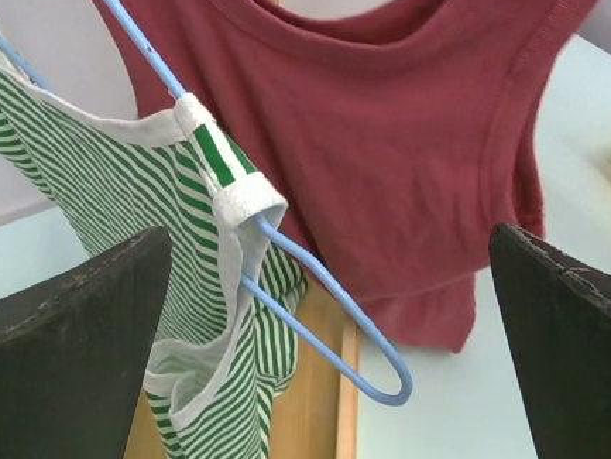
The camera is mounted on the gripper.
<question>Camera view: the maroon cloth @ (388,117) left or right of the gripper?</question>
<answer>Right.</answer>
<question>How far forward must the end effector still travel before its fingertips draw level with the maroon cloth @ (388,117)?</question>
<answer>0.158 m.</answer>
